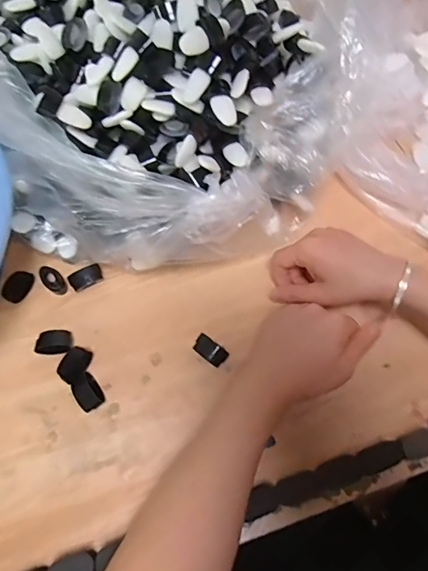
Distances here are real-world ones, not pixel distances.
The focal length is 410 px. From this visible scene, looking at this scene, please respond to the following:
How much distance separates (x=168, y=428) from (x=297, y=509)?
0.420ft

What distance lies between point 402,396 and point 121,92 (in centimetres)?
40.7

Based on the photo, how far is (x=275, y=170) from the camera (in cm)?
39.9

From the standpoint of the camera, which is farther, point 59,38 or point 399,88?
point 399,88

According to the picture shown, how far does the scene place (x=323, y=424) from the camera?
1.259 feet

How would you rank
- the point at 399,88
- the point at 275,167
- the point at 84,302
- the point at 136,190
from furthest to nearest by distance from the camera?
the point at 399,88, the point at 84,302, the point at 275,167, the point at 136,190

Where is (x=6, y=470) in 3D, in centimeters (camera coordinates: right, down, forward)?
(-18.5, 16.3, 38.3)

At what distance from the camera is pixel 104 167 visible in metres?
0.343

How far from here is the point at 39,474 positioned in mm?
379

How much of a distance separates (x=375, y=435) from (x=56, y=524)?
0.287 meters

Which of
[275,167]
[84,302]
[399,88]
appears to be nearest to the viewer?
[275,167]

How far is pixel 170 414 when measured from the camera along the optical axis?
1.289 feet

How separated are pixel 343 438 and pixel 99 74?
422 mm

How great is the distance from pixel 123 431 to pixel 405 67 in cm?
53.8

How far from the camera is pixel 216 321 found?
428 millimetres

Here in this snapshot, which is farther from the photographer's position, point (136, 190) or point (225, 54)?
point (225, 54)

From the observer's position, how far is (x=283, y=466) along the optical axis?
14.75 inches

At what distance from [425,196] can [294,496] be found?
338 mm

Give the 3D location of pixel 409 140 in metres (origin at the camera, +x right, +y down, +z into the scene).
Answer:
(0.248, -0.184, 0.503)

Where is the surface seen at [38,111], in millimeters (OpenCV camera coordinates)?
(-168, -168, 381)

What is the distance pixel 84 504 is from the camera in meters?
0.372

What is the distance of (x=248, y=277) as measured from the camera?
445mm

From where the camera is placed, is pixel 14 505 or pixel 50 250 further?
pixel 50 250
